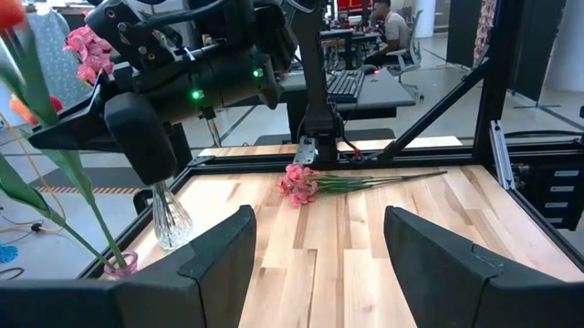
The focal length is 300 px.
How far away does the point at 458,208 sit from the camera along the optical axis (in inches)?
21.66

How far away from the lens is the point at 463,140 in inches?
30.98

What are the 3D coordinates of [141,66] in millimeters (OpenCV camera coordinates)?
(-124, -81, 238)

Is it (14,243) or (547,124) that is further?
(547,124)

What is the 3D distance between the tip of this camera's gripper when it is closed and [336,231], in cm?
43.6

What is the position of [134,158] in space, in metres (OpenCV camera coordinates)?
(-0.111, -0.005, 0.204)

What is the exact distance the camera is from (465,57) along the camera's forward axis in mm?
4813

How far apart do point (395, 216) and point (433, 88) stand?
4417 millimetres

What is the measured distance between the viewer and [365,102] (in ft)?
3.303

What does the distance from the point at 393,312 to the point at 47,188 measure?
343.7 cm

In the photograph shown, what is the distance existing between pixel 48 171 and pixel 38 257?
1.664 m

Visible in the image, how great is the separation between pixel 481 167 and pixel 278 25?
599 millimetres

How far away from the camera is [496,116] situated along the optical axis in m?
0.632

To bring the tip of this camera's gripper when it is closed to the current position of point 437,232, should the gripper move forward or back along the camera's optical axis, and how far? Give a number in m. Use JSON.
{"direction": "back", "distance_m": 0.028}

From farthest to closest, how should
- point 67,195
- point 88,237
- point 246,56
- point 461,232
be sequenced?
point 67,195
point 88,237
point 461,232
point 246,56

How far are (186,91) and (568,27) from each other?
179.11 inches

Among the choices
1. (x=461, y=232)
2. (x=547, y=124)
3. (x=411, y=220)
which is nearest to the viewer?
(x=411, y=220)

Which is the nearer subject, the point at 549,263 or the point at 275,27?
the point at 275,27

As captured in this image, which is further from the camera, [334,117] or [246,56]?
[334,117]

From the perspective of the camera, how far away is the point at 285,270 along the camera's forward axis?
1.517 feet

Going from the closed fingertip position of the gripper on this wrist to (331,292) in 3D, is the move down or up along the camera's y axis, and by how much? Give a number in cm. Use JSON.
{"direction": "down", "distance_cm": 15.8}

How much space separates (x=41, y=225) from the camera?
221.4 cm

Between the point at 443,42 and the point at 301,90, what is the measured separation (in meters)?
5.063

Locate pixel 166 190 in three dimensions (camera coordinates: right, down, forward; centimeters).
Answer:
(-22.2, 4.2, 51.0)

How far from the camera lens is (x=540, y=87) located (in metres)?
3.358

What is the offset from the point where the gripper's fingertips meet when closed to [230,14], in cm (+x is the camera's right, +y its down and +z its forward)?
(-6.4, -14.7, 13.6)

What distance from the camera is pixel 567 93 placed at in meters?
3.551
